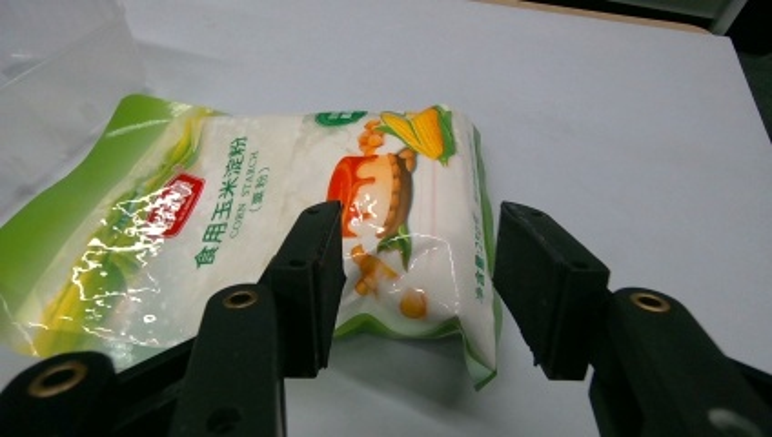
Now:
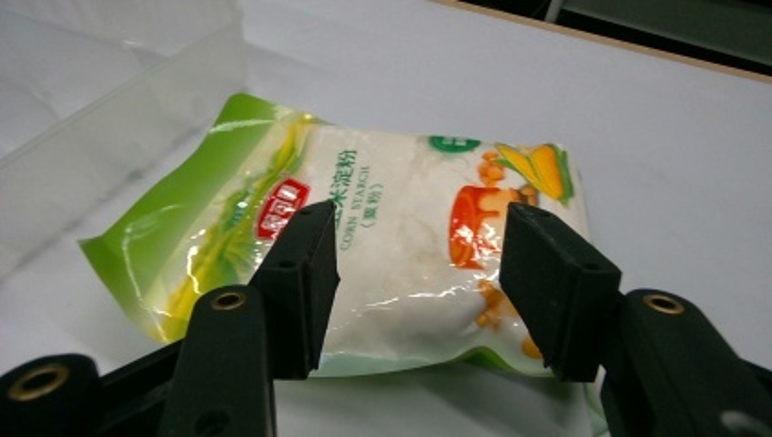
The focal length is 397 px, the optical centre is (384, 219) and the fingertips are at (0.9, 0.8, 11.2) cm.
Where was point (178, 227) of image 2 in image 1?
[59, 236]
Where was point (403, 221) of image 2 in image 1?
[286, 200]
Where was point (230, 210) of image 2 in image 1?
[116, 212]
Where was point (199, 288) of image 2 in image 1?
[85, 295]
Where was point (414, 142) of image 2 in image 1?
[301, 121]
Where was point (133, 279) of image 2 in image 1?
[2, 295]
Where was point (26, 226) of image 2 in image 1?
out of view
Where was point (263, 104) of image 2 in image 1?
[158, 103]
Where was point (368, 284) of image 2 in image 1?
[250, 268]
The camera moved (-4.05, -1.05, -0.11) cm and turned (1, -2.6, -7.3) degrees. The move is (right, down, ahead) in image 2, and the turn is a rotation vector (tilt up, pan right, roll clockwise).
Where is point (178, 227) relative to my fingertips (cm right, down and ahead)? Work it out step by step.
Match in image 1: (59, 236)
Lens distortion: small
With the camera's turn undone = (59, 236) rotated by (-1, 2.6, 7.3) degrees = (88, 203)
Shift in x = 88 - 178 = -90 px
Pixels from centre = 88 - 384 = -296 px
Depth = (focal length * move right - pixels from centre * move ahead) / shift = (397 * (-4.05) - (-296) * (-0.11)) / (-90) = (-1607.85 - 32.56) / (-90) = -1640.41 / (-90) = 18.2 cm
Right of the camera = (x - centre x) * depth / focal length = (178 - 384) * 18.2 / 397 = -9.4 cm
Down from the camera = (y - centre y) * depth / focal length = (227 - 219) * 18.2 / 397 = 0.4 cm
Offset = (right, down, depth) - fingertips = (-9.4, 0.4, 18.2) - (0.9, 0.8, 11.2) = (-10.3, -0.4, 7.0) cm
Between the fingers? no
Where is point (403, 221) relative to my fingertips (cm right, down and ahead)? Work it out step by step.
Match in image 1: (286, 200)
Lens distortion: small
With the camera's turn undone = (286, 200) rotated by (-1, 2.6, 7.3) degrees = (308, 196)
Shift in x = 308 - 403 = -95 px
Pixels from centre = 308 - 384 = -76 px
Depth = (focal length * move right - pixels from centre * move ahead) / shift = (397 * (-4.05) - (-76) * (-0.11)) / (-95) = (-1607.85 - 8.36) / (-95) = -1616.21 / (-95) = 17.0 cm
Right of the camera = (x - centre x) * depth / focal length = (403 - 384) * 17.0 / 397 = 0.8 cm
Down from the camera = (y - centre y) * depth / focal length = (221 - 219) * 17.0 / 397 = 0.1 cm
Offset = (right, down, depth) - fingertips = (0.8, 0.1, 17.0) - (0.9, 0.8, 11.2) = (-0.1, -0.7, 5.8) cm
Between the fingers? no
